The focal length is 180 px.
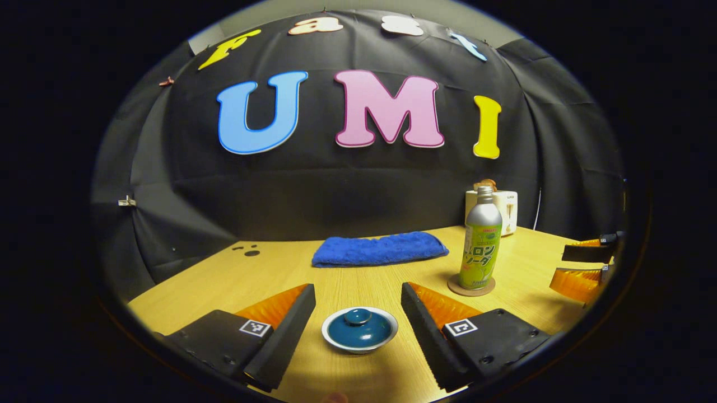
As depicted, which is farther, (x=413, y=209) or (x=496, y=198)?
(x=413, y=209)

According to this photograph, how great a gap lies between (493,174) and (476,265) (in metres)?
0.596

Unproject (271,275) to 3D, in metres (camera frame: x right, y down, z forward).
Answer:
(-0.222, 0.191, 0.374)

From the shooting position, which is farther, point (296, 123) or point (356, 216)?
point (356, 216)

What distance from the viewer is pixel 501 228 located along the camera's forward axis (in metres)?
0.226

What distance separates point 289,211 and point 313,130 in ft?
1.034

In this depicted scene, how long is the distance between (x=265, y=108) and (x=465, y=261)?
711mm

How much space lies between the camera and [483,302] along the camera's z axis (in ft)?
0.675

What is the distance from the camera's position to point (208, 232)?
529 millimetres

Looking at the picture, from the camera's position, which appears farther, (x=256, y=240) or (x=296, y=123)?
(x=256, y=240)

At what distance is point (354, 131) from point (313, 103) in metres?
0.180

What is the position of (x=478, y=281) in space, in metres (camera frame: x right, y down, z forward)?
(0.200, 0.149, 0.241)

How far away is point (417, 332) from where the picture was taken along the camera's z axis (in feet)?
0.291

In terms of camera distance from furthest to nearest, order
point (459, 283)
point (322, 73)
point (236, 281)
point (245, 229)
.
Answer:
point (245, 229), point (322, 73), point (236, 281), point (459, 283)

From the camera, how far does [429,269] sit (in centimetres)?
37.8

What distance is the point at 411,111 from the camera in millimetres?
531

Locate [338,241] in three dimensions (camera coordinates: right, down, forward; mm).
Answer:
(-79, 130, 575)

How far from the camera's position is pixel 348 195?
0.597m

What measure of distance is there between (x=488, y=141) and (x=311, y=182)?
28.92 inches

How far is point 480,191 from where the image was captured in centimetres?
24.7

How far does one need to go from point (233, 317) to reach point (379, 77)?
0.739 m

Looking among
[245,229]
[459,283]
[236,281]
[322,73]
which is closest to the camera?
[459,283]

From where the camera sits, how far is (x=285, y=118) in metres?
0.479
